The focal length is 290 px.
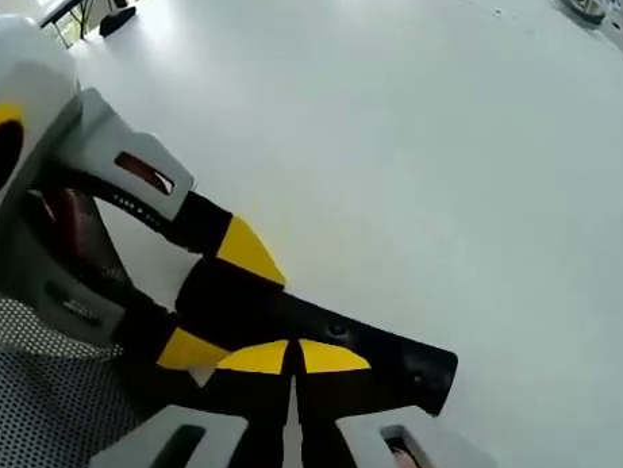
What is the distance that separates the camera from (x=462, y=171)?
176mm

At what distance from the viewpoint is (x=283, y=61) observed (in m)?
0.234

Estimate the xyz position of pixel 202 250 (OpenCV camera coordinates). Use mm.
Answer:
(-50, 8, 124)

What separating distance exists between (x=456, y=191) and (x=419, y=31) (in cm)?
21.9

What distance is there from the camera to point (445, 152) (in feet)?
0.601

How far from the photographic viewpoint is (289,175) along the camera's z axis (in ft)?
0.601

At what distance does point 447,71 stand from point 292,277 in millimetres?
238

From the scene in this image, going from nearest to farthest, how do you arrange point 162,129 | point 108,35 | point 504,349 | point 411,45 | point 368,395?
point 368,395 → point 504,349 → point 162,129 → point 411,45 → point 108,35

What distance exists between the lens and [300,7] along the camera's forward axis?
28.7cm

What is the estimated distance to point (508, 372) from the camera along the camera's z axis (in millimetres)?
125

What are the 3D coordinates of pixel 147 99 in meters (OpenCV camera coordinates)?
(-0.167, -0.136, 0.233)

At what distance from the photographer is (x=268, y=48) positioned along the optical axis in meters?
0.247

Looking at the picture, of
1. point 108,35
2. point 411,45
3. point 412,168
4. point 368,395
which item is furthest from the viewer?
point 108,35

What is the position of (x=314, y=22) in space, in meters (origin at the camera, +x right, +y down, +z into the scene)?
(0.007, -0.245, 0.265)

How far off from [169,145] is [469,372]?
0.264m

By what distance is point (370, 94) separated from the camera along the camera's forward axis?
20.9 cm

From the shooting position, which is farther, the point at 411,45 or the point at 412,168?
the point at 411,45

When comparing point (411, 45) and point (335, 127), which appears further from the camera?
point (411, 45)

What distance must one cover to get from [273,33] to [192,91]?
4.71 inches

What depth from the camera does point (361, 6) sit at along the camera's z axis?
28.1cm

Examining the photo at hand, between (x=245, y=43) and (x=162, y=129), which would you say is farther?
(x=245, y=43)

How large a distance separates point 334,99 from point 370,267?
0.136m

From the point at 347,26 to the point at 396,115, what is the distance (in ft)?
0.512
